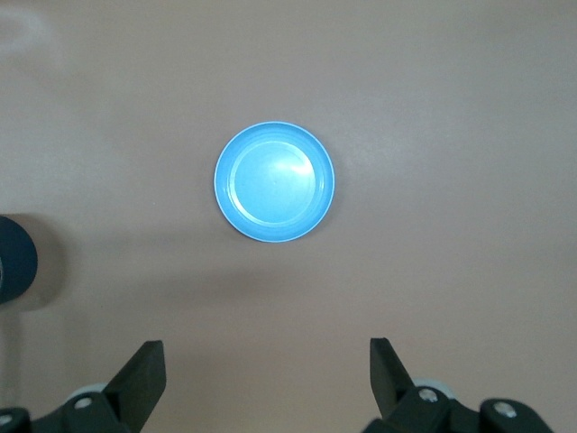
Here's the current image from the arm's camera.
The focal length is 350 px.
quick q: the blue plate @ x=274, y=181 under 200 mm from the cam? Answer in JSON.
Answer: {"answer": false}
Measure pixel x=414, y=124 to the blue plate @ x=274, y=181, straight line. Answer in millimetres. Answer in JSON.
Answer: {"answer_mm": 253}
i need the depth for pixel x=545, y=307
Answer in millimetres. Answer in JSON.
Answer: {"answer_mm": 608}
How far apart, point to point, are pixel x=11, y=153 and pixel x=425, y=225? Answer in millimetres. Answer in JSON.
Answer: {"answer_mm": 724}
